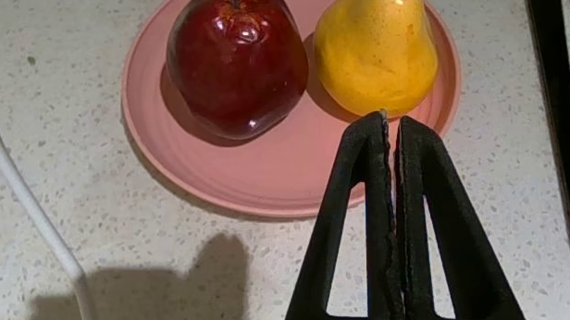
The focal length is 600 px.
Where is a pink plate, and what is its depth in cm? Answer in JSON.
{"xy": [260, 177], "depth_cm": 32.2}
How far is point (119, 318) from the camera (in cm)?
28.5
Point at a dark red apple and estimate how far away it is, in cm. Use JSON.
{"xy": [235, 43], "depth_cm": 27.7}
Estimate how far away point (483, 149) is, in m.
0.35
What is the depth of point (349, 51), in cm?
30.9
